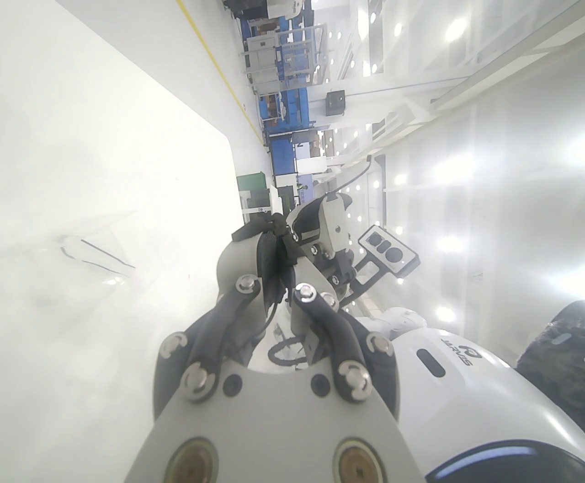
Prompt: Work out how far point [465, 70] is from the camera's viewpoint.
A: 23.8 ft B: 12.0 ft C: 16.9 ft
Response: B

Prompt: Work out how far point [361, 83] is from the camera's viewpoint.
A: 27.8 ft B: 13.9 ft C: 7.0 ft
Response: B

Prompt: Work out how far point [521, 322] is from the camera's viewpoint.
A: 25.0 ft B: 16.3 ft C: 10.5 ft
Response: C

